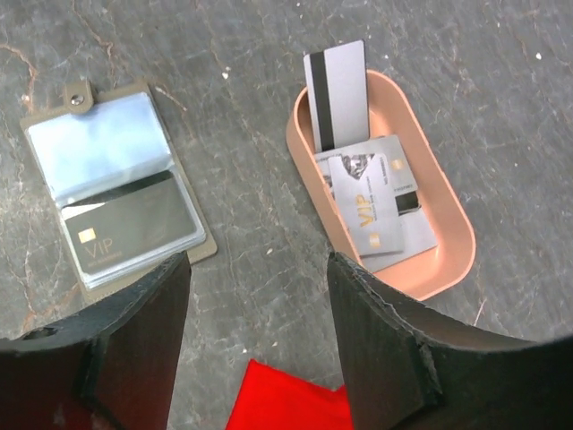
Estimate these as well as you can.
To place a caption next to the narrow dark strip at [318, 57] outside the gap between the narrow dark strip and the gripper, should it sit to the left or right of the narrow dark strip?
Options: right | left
right
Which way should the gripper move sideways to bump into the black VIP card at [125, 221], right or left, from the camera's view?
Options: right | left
left
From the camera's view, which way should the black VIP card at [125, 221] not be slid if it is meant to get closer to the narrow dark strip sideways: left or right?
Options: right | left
left
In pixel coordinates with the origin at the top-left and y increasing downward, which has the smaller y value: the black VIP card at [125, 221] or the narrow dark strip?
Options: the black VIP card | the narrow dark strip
the narrow dark strip
